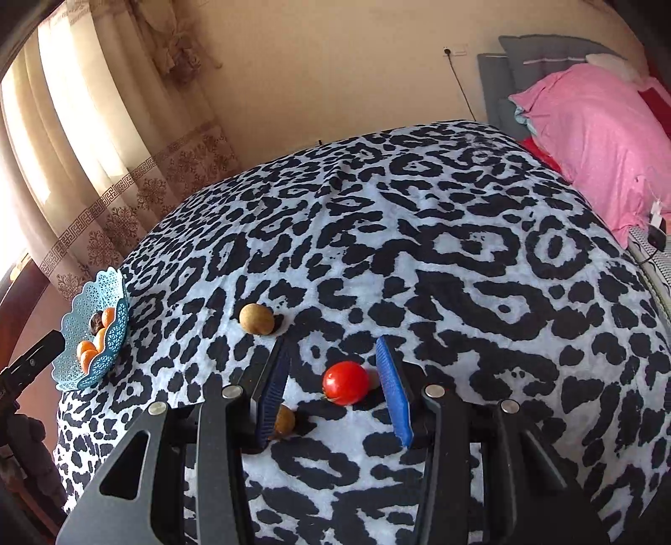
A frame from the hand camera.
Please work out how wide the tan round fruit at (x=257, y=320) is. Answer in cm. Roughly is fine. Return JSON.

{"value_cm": 3}

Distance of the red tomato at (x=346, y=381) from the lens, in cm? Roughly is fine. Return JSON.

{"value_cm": 14}

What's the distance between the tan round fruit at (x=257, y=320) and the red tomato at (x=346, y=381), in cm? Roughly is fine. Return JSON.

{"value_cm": 9}

